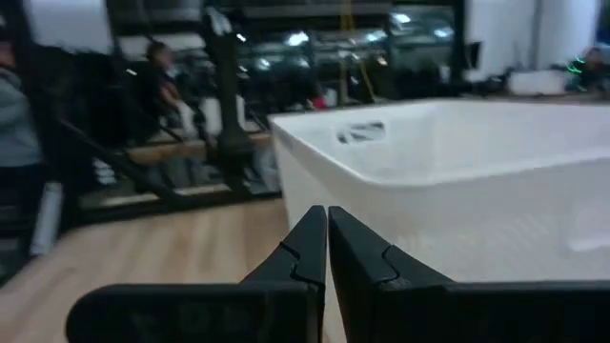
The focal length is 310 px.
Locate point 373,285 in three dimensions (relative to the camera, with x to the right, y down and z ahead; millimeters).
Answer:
(14, 23, 62)

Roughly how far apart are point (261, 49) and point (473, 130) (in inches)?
142.48

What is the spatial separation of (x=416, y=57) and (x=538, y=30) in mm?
1506

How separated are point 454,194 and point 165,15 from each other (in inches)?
130.15

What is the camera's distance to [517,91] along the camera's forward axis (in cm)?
319.1

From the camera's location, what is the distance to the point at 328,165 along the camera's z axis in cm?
18.0

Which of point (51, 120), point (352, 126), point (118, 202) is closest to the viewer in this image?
point (352, 126)

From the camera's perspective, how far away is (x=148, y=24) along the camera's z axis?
109.76 inches

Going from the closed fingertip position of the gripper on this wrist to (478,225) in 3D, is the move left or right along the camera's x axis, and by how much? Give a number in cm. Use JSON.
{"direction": "right", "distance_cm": 6.8}

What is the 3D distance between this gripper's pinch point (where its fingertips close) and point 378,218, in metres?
0.035

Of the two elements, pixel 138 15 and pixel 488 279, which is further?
pixel 138 15

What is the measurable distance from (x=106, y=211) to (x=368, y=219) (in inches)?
29.59

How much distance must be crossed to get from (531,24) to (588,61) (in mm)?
1155

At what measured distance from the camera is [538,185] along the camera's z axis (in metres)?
0.137

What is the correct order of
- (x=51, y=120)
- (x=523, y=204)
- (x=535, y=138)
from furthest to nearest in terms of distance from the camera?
(x=51, y=120)
(x=535, y=138)
(x=523, y=204)

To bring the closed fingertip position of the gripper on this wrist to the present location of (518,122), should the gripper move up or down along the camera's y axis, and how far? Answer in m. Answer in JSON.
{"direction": "up", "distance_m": 0.079}

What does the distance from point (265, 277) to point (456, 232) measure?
105 millimetres

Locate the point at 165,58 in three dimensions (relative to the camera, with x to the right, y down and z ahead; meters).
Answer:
(-1.110, -0.915, 2.479)

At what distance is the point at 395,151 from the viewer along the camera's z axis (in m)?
0.510

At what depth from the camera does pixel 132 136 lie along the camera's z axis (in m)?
2.008

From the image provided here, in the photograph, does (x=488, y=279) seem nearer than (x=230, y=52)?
Yes

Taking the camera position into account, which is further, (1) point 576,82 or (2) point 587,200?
(1) point 576,82

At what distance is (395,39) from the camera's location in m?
3.970

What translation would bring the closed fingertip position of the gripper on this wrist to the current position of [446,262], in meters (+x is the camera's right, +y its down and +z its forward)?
(0.055, 0.023, 0.031)

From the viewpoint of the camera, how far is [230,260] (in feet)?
1.611

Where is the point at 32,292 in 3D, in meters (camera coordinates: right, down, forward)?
(-0.398, 0.177, 0.452)

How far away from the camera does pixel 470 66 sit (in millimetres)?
3932
